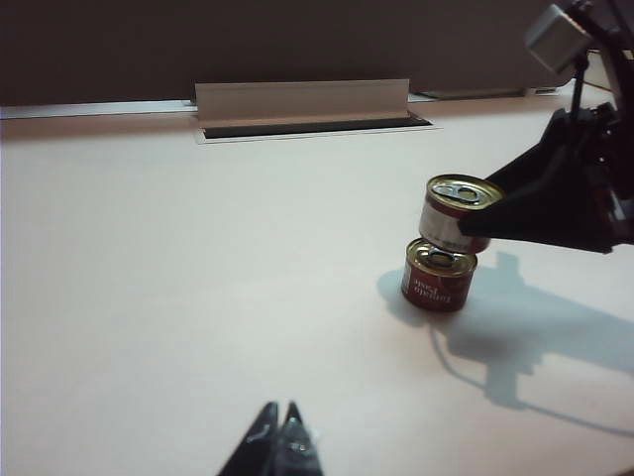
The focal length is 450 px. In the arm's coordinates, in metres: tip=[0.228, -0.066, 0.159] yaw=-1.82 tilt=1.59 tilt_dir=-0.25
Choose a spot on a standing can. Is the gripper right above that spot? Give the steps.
Standing can: at (436, 282)
Spot straight below the gripper: below the picture
Error right in the picture: about 0.091 m
Error up in the picture: about 0.213 m
Picture right, in the arm's axes = (cos(yaw), sin(yaw)) = (cos(-1.82), sin(-1.82)) = (-0.247, -0.969)
Picture up, in the arm's axes = (-sin(yaw), cos(yaw)) = (0.969, -0.247)
Move = error right * picture right + error up * picture up = 0.091 * (-0.247, -0.969) + 0.213 * (0.969, -0.247) = (0.184, -0.141) m
New position = tip + move = (0.228, -0.066) + (0.184, -0.141) = (0.412, -0.207) m
Distance to move = sqrt(0.184^2 + (-0.141)^2) = 0.232 m
Lined up (within 0.02 m)? 0.232 >= 0.02, so no
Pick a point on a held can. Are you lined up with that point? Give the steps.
Held can: at (454, 212)
Spot straight below the gripper: below the picture
Error right in the picture: about 0.096 m
Error up in the picture: about 0.213 m
Picture right, in the arm's axes = (cos(yaw), sin(yaw)) = (cos(-1.82), sin(-1.82)) = (-0.247, -0.969)
Picture up, in the arm's axes = (-sin(yaw), cos(yaw)) = (0.969, -0.247)
Move = error right * picture right + error up * picture up = 0.096 * (-0.247, -0.969) + 0.213 * (0.969, -0.247) = (0.183, -0.146) m
New position = tip + move = (0.228, -0.066) + (0.183, -0.146) = (0.411, -0.212) m
Distance to move = sqrt(0.183^2 + (-0.146)^2) = 0.234 m
Lined up (within 0.02 m)? 0.234 >= 0.02, so no
